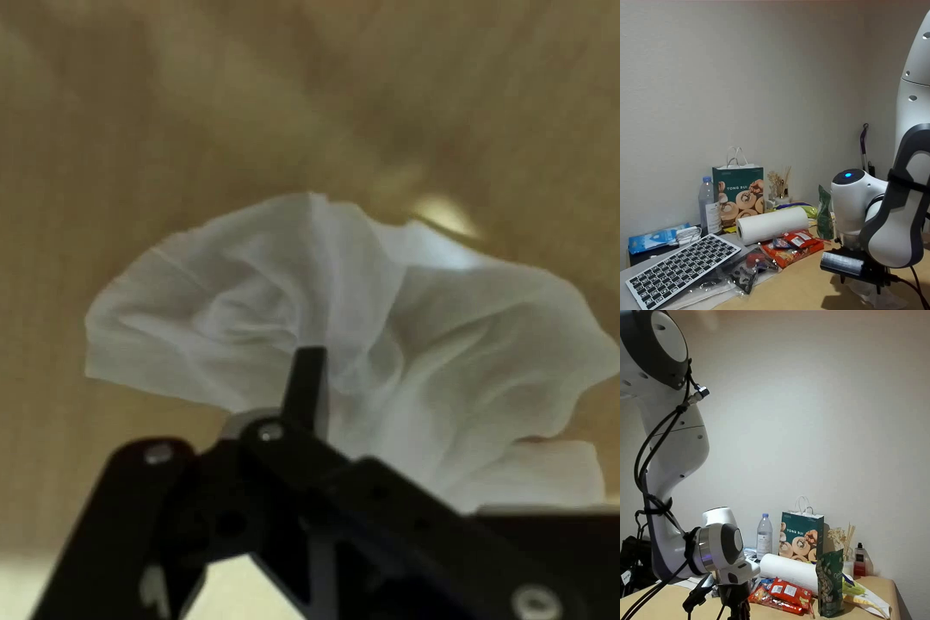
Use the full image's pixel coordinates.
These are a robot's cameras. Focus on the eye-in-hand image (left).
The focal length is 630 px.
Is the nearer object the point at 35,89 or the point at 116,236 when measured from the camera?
the point at 35,89

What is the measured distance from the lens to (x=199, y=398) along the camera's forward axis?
196 millimetres

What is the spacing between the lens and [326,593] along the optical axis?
9.9 centimetres

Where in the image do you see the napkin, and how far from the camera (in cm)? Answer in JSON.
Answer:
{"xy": [468, 345], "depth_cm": 16.9}

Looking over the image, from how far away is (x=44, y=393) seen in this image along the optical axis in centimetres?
20.5

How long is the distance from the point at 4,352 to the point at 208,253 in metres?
0.076

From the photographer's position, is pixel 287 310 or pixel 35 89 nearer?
pixel 35 89

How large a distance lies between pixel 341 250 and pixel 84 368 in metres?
0.089

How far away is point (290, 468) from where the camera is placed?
106mm

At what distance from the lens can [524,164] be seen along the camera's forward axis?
139 millimetres

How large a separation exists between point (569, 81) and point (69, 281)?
13.4 centimetres

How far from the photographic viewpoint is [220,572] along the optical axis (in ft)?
0.844

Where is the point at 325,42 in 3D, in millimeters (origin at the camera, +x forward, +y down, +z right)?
(129, -55, 3)

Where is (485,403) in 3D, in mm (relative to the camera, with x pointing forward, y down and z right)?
(181, 28, 52)

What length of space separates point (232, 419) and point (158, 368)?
0.202 feet

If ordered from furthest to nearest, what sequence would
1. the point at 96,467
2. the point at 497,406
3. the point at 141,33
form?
the point at 96,467 → the point at 497,406 → the point at 141,33

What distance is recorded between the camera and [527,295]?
6.24 inches

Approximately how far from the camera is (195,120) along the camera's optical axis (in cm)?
14.4
